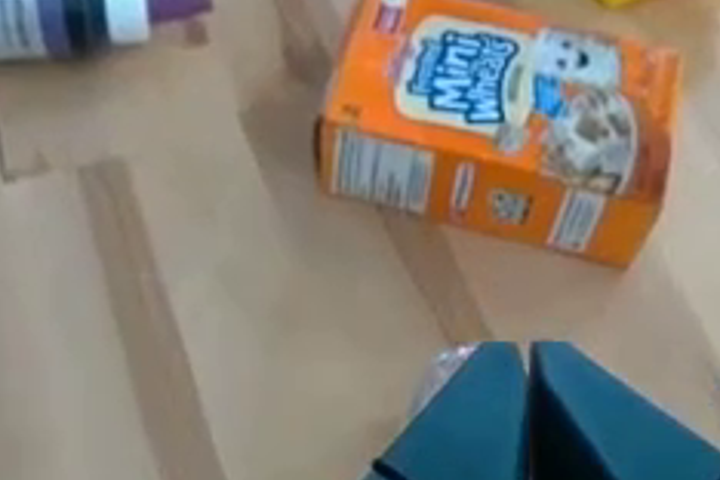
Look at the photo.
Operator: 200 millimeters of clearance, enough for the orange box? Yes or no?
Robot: Yes
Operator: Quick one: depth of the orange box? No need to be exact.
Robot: About 350 millimeters from the camera.
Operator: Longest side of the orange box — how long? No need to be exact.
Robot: Estimated 120 millimeters.
